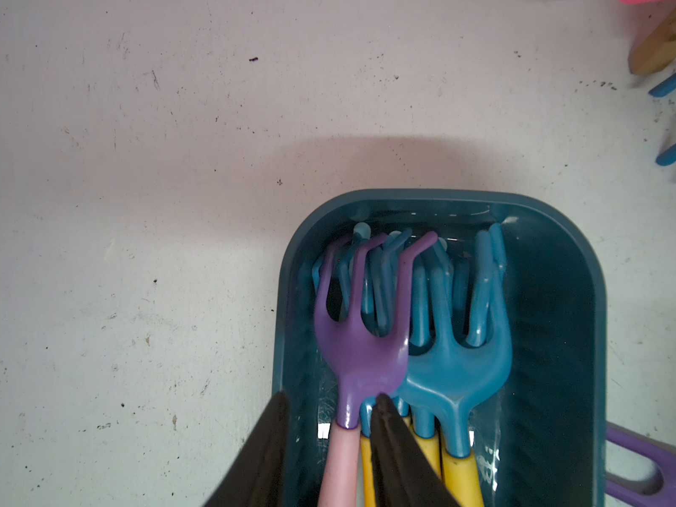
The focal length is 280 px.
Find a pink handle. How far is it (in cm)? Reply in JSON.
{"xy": [339, 486], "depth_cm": 16.2}
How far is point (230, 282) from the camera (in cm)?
22.1
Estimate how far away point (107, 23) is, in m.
0.240
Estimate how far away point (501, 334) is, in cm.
15.6
